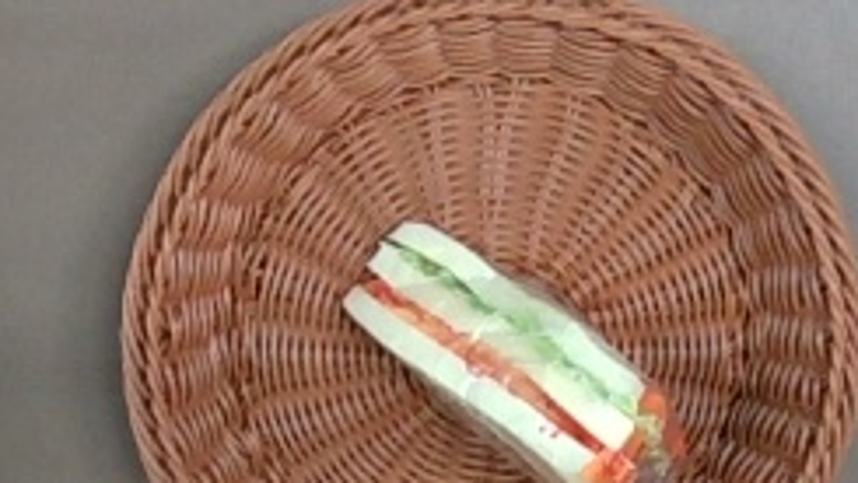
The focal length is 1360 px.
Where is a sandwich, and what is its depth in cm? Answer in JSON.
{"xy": [488, 341], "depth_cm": 50.7}
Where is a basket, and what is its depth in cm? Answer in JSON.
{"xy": [548, 120], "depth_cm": 55.4}
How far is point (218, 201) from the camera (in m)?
0.541
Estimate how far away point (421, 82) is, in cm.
54.8
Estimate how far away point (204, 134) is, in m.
0.519
